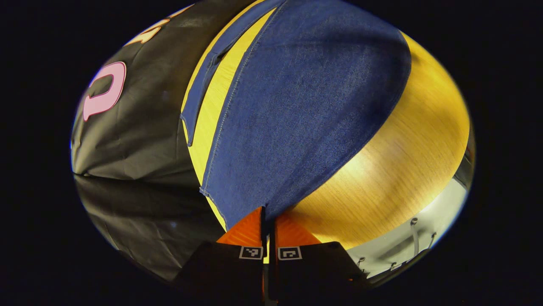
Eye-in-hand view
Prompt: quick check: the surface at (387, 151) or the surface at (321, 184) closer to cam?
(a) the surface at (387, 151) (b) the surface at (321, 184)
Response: (a)

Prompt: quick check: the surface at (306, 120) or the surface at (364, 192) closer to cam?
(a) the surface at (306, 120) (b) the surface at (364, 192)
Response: (b)

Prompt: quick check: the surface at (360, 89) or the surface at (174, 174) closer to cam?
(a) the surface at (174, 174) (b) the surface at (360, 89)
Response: (b)

